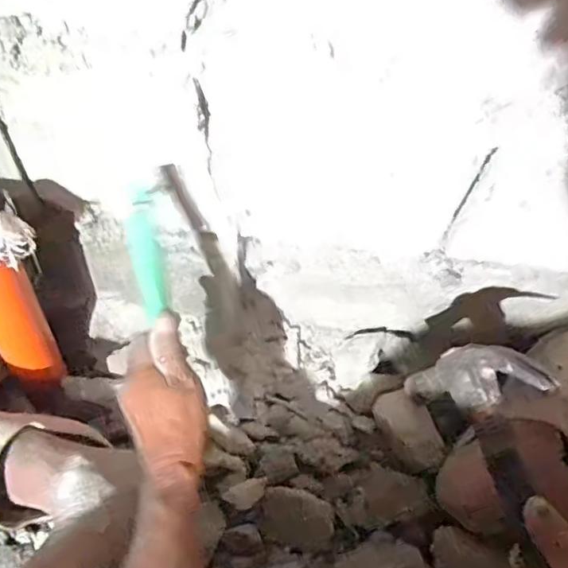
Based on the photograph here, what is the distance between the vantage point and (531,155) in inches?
19.05

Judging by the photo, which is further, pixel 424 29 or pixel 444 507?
pixel 444 507

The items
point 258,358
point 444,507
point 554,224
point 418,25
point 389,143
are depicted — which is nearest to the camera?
point 418,25

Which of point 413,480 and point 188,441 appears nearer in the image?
point 188,441

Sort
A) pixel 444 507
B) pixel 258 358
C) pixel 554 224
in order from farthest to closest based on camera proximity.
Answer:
pixel 258 358 > pixel 444 507 > pixel 554 224

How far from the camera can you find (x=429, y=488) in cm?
64.5

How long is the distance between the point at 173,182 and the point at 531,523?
1.321ft

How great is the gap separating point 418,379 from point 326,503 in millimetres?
195

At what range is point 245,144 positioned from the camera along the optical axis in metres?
0.523

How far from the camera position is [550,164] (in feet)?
1.610

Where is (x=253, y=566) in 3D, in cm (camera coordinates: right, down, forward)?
(-3.2, 29.4, 59.4)

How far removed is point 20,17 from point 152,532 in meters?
0.378

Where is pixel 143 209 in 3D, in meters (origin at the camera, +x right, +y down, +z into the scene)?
(-0.109, -0.057, 0.457)

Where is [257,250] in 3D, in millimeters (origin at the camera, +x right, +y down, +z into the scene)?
(-29, -36, 640)

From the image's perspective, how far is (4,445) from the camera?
504 millimetres

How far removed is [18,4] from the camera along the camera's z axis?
42.2cm

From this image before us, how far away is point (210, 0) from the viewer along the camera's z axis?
1.389ft

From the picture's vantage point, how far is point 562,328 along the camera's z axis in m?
0.654

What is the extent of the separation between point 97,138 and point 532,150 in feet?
1.172

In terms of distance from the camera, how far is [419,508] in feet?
2.100

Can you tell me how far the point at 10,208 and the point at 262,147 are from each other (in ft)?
0.880

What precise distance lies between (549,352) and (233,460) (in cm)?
36.5
